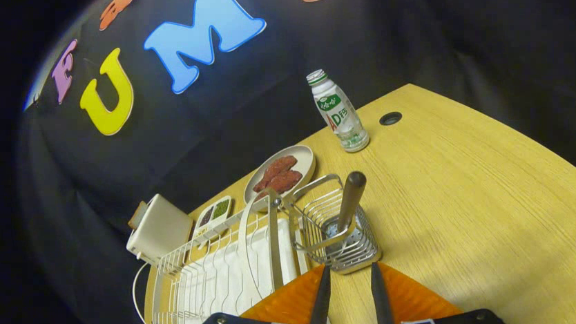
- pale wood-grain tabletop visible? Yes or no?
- yes
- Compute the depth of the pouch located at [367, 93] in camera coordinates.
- I can't see the pouch here.
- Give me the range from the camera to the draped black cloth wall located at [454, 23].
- The camera is 422 millimeters from the draped black cloth wall located at [454, 23].
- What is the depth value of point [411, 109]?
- The depth is 453 millimeters.
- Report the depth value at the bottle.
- It's 392 millimeters away.
